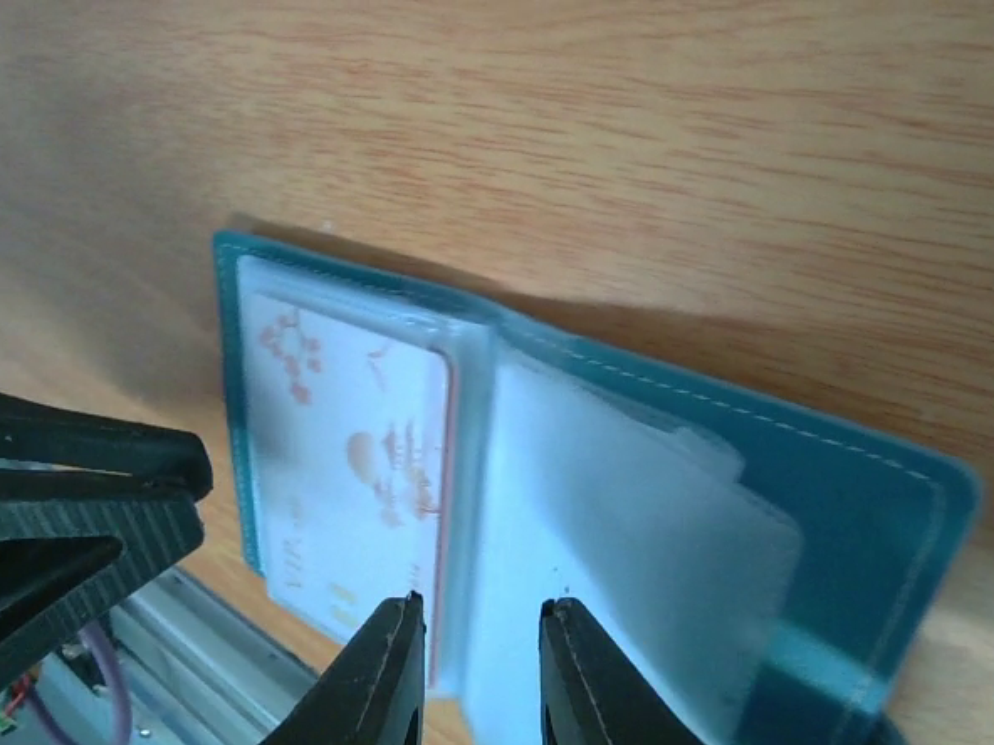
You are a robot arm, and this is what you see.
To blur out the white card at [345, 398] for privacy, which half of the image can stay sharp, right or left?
Right
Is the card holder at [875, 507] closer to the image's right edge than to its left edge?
Yes
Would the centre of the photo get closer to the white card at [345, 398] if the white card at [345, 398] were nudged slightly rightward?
Yes
